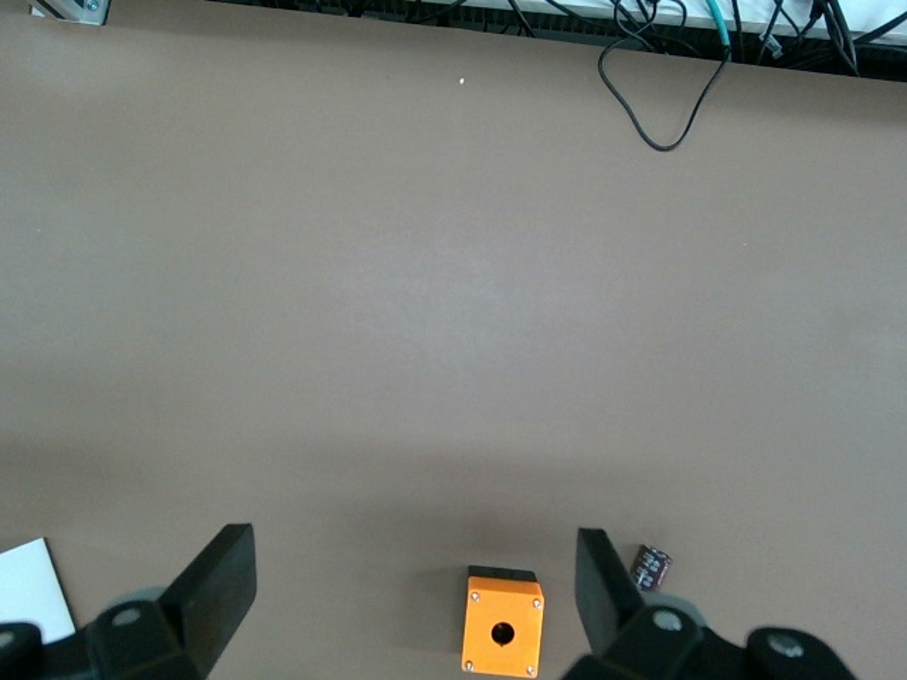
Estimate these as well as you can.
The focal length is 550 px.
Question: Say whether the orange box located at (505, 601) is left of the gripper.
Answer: no

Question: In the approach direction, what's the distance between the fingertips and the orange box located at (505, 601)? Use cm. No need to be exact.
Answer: approx. 33 cm

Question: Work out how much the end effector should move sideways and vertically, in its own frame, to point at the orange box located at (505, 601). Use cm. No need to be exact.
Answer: right 6 cm and down 23 cm

